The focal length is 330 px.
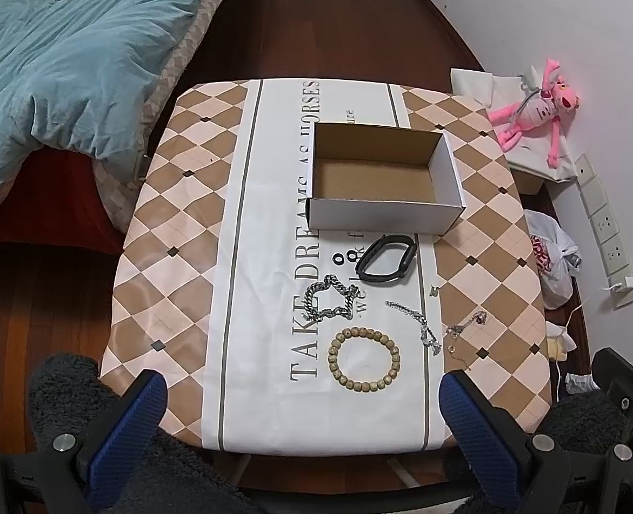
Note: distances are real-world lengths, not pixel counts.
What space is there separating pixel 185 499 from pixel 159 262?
285 millimetres

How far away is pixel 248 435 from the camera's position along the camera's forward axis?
31.3cm

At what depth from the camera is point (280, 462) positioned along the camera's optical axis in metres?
0.661

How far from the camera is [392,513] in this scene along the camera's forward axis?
0.297 metres

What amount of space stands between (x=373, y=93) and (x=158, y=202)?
398mm

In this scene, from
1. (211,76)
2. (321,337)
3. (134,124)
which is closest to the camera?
(321,337)

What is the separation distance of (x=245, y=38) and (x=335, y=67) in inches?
20.22

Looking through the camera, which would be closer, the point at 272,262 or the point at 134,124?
the point at 272,262

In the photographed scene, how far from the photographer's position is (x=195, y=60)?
127.6cm

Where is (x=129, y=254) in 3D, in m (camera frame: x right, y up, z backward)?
(-0.247, 0.006, -0.390)

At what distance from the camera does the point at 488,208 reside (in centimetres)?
43.8

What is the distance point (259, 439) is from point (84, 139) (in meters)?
0.493

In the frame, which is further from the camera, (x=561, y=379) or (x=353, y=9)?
(x=353, y=9)

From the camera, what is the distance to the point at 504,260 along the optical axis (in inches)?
15.93

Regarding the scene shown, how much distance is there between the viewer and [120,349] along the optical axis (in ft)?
1.080

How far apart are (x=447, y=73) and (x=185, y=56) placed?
118.2cm

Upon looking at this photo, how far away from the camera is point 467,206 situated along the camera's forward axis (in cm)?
43.8

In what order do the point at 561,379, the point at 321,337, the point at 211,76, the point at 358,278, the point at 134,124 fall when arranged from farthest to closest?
the point at 211,76 → the point at 561,379 → the point at 134,124 → the point at 358,278 → the point at 321,337

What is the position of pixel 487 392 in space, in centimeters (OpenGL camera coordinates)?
(20.8, -15.8, -33.5)

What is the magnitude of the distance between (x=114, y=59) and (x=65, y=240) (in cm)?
45.8

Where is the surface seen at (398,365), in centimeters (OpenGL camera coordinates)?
(9.2, -11.8, -34.5)

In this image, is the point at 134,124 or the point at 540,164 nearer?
the point at 134,124

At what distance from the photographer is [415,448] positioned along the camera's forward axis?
1.037 feet
